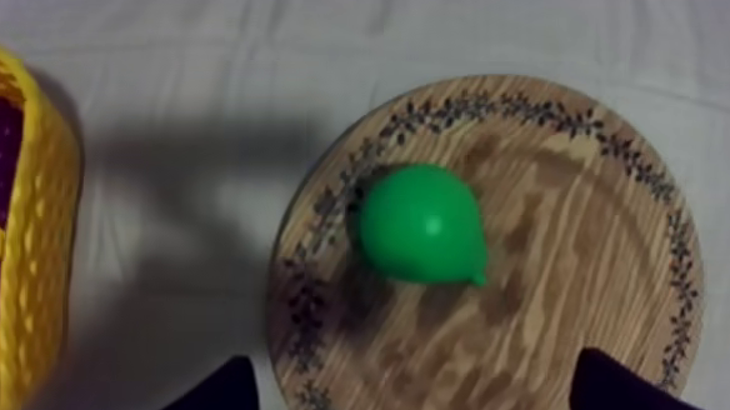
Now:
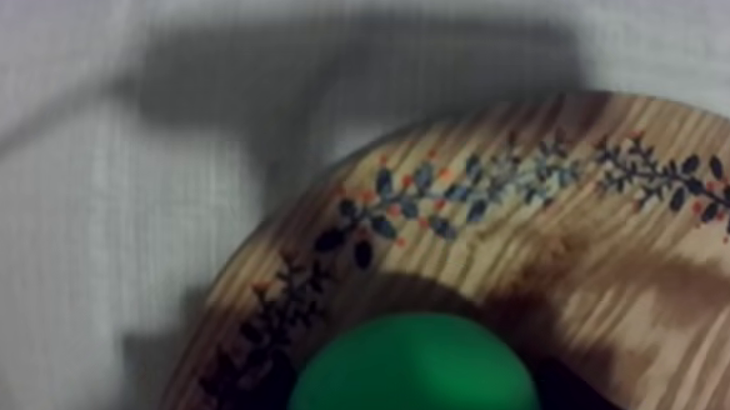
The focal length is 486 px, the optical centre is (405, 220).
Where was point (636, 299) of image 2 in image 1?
[527, 168]
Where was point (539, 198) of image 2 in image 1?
[477, 117]
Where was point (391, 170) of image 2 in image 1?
[413, 103]
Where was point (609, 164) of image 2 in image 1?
[507, 104]
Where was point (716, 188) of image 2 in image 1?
[562, 116]
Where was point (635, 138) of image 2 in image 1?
[519, 93]
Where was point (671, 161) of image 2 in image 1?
[537, 103]
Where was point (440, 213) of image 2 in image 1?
[433, 122]
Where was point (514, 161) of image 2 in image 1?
[465, 101]
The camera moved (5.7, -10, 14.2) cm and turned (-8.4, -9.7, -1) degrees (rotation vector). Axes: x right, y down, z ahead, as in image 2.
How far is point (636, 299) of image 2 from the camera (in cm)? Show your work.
Same point in image 1: (527, 168)
Lens distortion: too large to triangulate
Estimated depth: about 13.7 cm
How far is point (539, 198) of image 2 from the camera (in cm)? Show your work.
Same point in image 1: (477, 117)
Lens distortion: small
Corrected for the turn = (477, 117) rotated by (8.4, 9.7, 1) degrees = (572, 35)
Disparity in y = 35 - 198 = -163 px
Pixels from centre = 35 - 220 = -185 px
Depth = (focal length * move down - pixels from centre * move ahead) / disparity = (486 * (-10) - (-185) * 14.2) / (-163) = (-4860 - (-2627)) / (-163) = -2233 / (-163) = 13.7 cm
